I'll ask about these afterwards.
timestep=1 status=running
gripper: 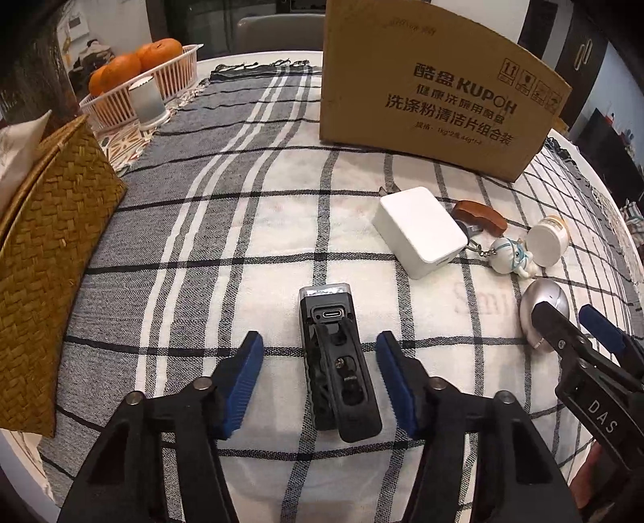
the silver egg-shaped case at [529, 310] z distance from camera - 12.4 centimeters
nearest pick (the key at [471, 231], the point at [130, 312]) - the point at [130, 312]
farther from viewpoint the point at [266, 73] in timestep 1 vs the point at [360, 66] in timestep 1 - the point at [266, 73] in timestep 1
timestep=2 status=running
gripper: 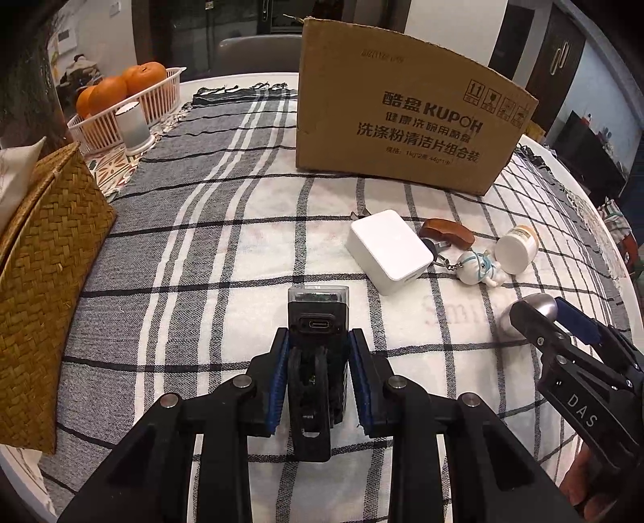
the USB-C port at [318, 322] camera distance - 10.8 centimeters
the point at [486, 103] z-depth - 14.3 centimeters
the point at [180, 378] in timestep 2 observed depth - 12.7 centimeters
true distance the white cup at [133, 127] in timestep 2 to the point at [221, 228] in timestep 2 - 23.9 centimeters
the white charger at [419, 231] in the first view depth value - 14.0 centimeters
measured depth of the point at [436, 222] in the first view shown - 14.4 centimeters
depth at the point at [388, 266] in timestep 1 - 15.4 centimeters
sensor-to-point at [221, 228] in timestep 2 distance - 18.8 centimeters
